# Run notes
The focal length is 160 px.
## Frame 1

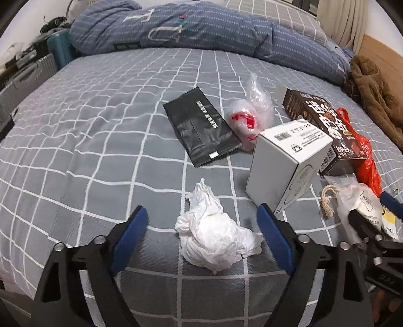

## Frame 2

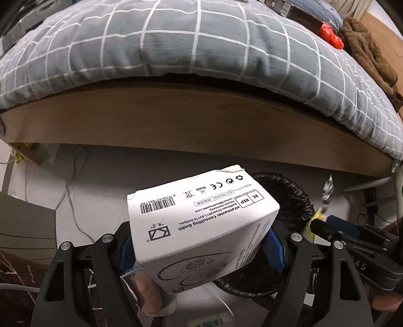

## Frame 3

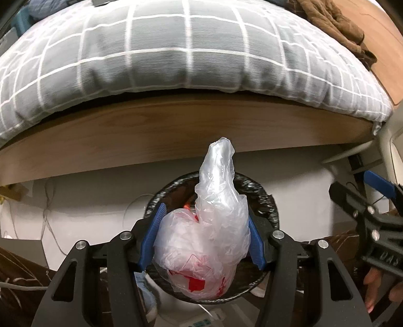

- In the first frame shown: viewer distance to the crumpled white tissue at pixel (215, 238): 9.0 cm
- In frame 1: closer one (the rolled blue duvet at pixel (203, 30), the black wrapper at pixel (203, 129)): the black wrapper
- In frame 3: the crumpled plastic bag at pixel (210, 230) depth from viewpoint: 7.6 cm
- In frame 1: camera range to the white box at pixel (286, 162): 9.5 cm
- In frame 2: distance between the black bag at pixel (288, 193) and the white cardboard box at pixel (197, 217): 35.4 cm
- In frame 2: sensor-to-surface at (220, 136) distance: 27.3 cm
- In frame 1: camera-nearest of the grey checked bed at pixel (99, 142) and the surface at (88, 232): the surface at (88, 232)
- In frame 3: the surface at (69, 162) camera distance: 23.1 cm
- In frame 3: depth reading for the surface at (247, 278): 26.8 cm
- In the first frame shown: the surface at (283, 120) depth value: 23.0 cm
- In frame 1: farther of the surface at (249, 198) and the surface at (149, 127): the surface at (149, 127)
